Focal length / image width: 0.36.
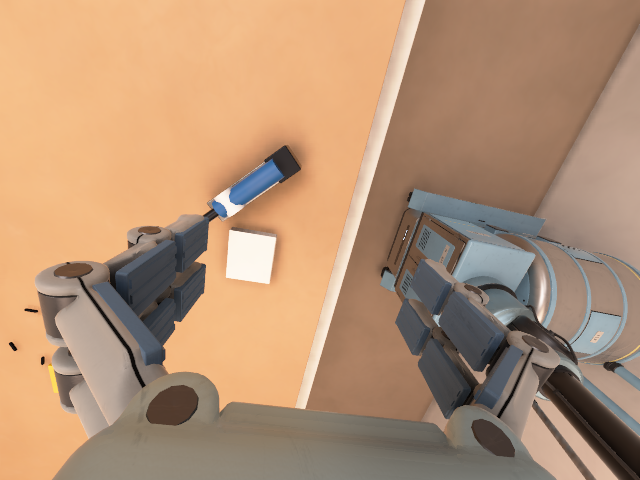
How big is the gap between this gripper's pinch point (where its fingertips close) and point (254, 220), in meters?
0.312

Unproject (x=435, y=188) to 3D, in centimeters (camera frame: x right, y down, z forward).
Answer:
(60.0, -26.7, 129.2)

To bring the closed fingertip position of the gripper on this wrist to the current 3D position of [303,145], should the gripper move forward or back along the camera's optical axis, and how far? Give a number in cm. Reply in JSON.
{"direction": "forward", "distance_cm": 24.6}

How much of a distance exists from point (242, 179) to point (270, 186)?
5.0 centimetres

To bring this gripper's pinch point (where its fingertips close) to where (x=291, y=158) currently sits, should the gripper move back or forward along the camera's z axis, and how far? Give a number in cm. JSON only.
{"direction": "forward", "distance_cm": 20.5}

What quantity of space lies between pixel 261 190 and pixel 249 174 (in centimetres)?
4.1

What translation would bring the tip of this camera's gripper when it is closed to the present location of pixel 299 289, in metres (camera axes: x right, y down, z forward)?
(-0.036, 0.077, 0.343)

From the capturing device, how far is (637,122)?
3.322 feet

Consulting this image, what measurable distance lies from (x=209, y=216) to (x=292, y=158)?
0.489 feet

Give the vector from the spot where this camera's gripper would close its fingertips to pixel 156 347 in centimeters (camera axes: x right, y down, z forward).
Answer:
(-3.1, 0.3, -9.3)

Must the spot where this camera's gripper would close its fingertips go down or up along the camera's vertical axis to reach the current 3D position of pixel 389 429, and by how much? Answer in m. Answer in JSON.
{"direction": "down", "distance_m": 0.018}

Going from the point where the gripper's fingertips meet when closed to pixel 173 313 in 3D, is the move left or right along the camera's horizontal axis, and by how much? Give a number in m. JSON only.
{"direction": "left", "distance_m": 0.061}

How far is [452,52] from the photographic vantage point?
1.075 meters

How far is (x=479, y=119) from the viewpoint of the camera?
1179 millimetres

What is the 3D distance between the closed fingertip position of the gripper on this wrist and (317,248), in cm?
31.2

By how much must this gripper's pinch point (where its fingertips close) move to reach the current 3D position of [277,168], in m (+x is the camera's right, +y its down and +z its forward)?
(-0.054, -0.119, 0.196)

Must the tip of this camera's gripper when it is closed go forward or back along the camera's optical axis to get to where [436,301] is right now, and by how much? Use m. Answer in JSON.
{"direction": "back", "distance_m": 0.022}

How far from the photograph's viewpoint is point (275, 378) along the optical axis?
57.6 centimetres

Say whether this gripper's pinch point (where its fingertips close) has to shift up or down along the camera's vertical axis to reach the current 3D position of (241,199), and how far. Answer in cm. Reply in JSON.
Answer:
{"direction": "up", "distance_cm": 7.9}

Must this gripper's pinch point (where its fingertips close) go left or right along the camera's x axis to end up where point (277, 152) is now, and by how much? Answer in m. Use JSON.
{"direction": "left", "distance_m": 0.055}
